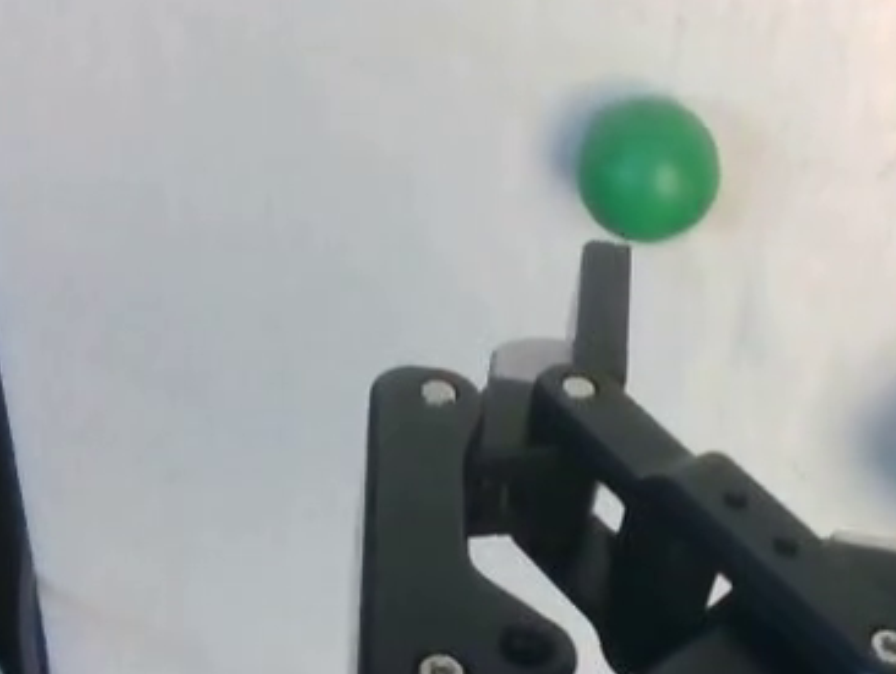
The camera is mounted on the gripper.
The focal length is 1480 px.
Along the camera's viewing axis, the green ball located at x=649, y=165 is 446 millimeters out.
The green ball located at x=649, y=165 has a width of 44 millimeters.
